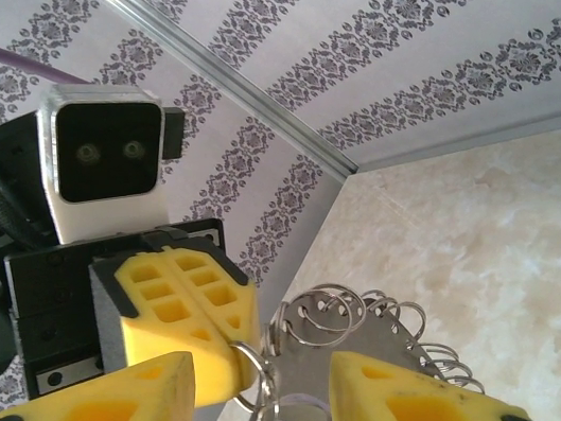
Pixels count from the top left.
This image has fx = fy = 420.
camera range gap the spot at 550,362 over the spot at 48,404 = 0.280 metres
distance from the spot at 48,404 to the spot at 471,46 = 0.554 metres
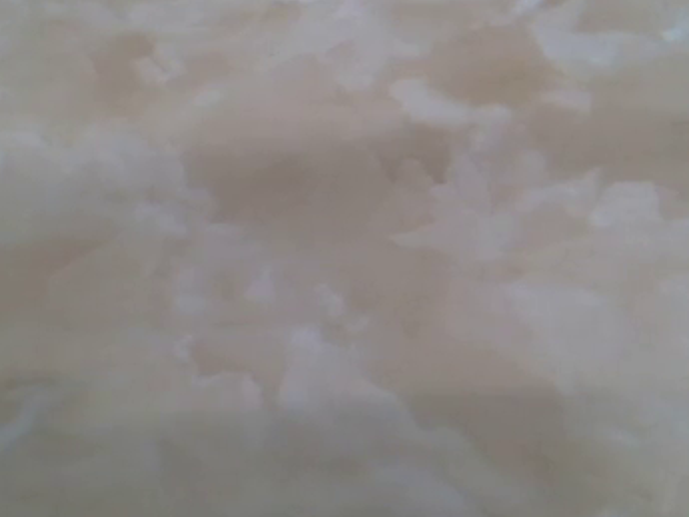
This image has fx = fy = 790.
distance from the spot at 582,384 to the spot at 388,406 = 0.042 metres
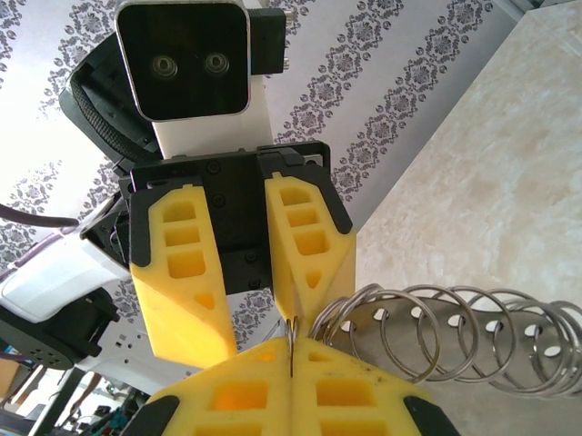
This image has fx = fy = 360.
distance from the spot at 34,102 to the spot at 188,371 = 0.565 metres
